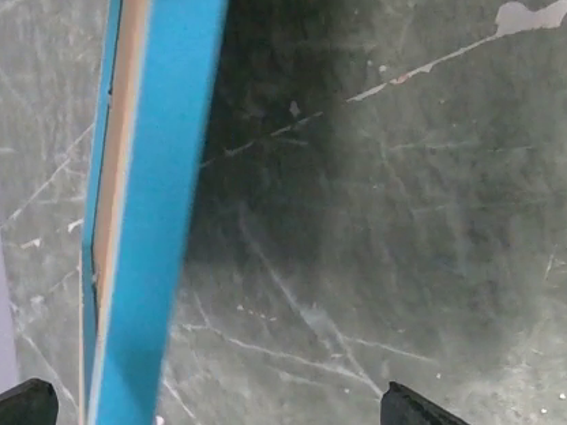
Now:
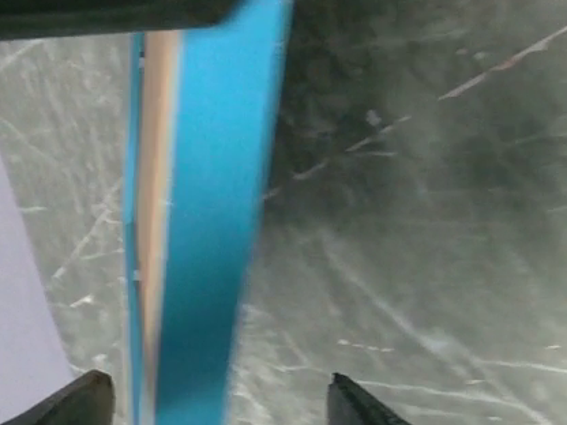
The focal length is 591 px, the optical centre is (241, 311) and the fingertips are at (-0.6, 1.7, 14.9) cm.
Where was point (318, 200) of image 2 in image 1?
[240, 176]
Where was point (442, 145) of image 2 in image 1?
[343, 141]
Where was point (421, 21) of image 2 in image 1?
[344, 30]
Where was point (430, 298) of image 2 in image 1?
[313, 276]
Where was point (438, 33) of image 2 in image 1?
[354, 43]
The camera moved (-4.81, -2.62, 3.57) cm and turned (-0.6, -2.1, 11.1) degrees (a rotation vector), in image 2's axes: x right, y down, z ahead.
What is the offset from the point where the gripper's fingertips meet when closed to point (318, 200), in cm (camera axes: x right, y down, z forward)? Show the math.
Same point in image 1: (240, 176)
Lens distortion: small
With the camera's turn undone = (240, 176) rotated by (0.6, 2.1, -11.1) degrees = (235, 170)
Disparity in x = 235 − 318 = -83 px
Pixels from centre = 235 − 241 = -6 px
Depth = (focal length × move right − pixels from centre × move ahead) ÷ disparity = (591 × (-4.81) − (-6) × 3.57) ÷ (-83) = (-2842.71 − (-21.42)) ÷ (-83) = -2821.29 ÷ (-83) = 34.0 cm
Right of the camera = (x − centre x) × depth ÷ focal length = (318 − 241) × 34.0 ÷ 591 = 4.4 cm
Down from the camera = (y − centre y) × depth ÷ focal length = (200 − 311) × 34.0 ÷ 591 = -6.4 cm
From the fingertips = (right, down, depth) − fingertips = (4.4, -6.4, 34.0) − (-0.6, 1.7, 14.9) = (5.0, -8.1, 19.1) cm
Would closing now pinch that exact spot? no
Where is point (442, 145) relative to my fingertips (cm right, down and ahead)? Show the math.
Same point in image 1: (343, 141)
Lens distortion: small
With the camera's turn undone = (343, 141) rotated by (0.6, 2.1, -11.1) degrees = (330, 115)
Disparity in x = 330 − 442 = -112 px
Pixels from centre = 330 − 241 = 89 px
Depth = (focal length × move right − pixels from centre × move ahead) ÷ disparity = (591 × (-4.81) − 89 × 3.57) ÷ (-112) = (-2842.71 − 317.73) ÷ (-112) = -3160.44 ÷ (-112) = 28.2 cm
Right of the camera = (x − centre x) × depth ÷ focal length = (442 − 241) × 28.2 ÷ 591 = 9.6 cm
Down from the camera = (y − centre y) × depth ÷ focal length = (145 − 311) × 28.2 ÷ 591 = -7.9 cm
From the fingertips = (right, down, depth) − fingertips = (9.6, -7.9, 28.2) − (-0.6, 1.7, 14.9) = (10.2, -9.6, 13.3) cm
Would closing now pinch that exact spot? no
